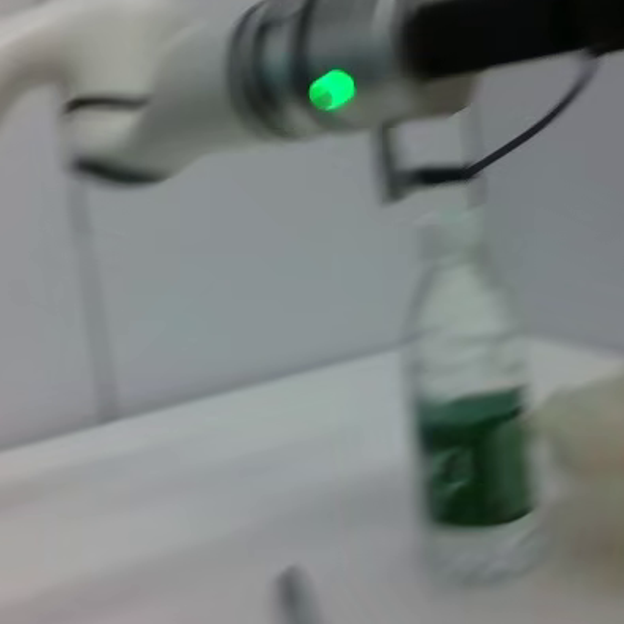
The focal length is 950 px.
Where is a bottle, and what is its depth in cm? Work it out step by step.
Pixel: (466, 368)
Opposite edges: (450, 215), (489, 581)
Size in the image = √((489 − 450)² + (581 − 215)²) = 368 px
True size ≈ 18.2 cm
Distance from the camera = focal length × true size ÷ size in the image = 950 × 18.2 ÷ 368 = 47.0 cm
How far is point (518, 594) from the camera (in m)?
0.46
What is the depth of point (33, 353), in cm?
85.6
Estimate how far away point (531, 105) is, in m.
0.90
